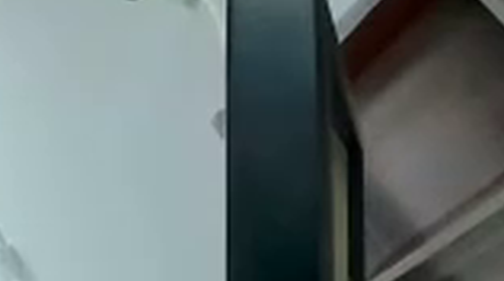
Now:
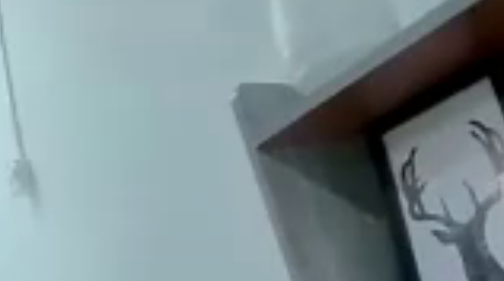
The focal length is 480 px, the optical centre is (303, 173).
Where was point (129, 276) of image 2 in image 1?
out of view
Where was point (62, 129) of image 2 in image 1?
[40, 206]
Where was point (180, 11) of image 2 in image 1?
[132, 73]
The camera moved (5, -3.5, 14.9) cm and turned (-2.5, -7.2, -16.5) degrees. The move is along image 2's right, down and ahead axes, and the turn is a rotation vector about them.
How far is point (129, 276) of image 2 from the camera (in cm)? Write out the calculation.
Match in image 1: out of view, so can't triangulate
Estimated depth ≈ 86.7 cm
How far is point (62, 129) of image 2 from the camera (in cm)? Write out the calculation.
Match in image 1: (40, 206)
Lens distortion: too large to triangulate
Estimated depth ≈ 103.5 cm
